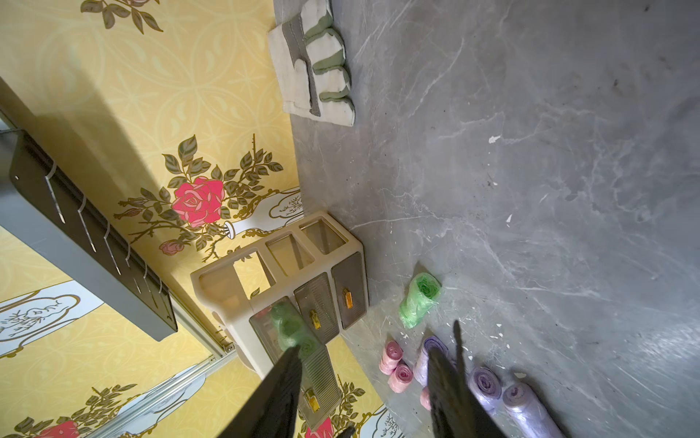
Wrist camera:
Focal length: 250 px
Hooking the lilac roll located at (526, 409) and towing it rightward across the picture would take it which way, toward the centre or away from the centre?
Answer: away from the centre
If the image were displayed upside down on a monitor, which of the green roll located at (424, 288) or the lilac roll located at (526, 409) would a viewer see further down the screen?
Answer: the green roll
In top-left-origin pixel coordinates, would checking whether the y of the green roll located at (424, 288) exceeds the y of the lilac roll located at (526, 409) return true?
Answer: no
